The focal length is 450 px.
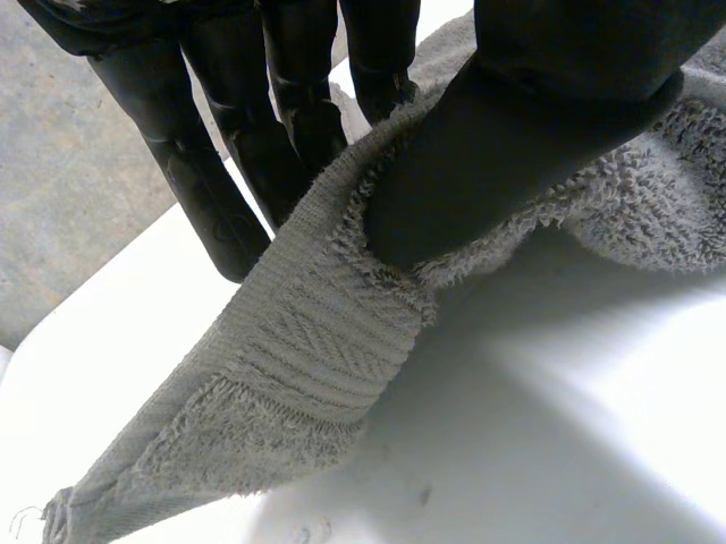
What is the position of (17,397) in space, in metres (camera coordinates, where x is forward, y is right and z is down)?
(0.448, -0.352, 0.124)

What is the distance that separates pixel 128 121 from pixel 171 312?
1.104 ft

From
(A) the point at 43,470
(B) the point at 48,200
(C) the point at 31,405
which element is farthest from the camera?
(B) the point at 48,200

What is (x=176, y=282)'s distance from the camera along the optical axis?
0.426m

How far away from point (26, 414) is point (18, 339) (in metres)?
0.260

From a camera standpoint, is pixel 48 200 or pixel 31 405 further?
pixel 48 200

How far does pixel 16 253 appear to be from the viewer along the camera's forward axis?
57.2cm

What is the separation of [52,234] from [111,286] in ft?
0.445

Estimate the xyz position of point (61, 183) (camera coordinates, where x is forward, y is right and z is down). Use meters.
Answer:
(0.569, -0.390, -0.120)

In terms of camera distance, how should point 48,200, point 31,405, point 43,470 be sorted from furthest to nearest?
point 48,200 → point 31,405 → point 43,470

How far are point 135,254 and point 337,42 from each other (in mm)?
422

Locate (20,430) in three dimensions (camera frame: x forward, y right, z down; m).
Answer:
(0.384, -0.298, 0.135)

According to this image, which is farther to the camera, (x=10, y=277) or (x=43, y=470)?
(x=10, y=277)

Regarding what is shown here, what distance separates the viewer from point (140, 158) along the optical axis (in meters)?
0.601

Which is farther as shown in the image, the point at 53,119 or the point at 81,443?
the point at 53,119

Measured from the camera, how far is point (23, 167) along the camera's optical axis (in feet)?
1.789

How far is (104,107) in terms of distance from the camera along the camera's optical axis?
22.14 inches

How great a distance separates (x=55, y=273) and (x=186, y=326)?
1.241 ft

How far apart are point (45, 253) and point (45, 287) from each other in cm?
4.8

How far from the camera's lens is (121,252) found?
61.9cm

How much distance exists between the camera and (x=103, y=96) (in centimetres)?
55.8

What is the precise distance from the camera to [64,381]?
16.08 inches

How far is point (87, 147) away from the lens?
1.868ft
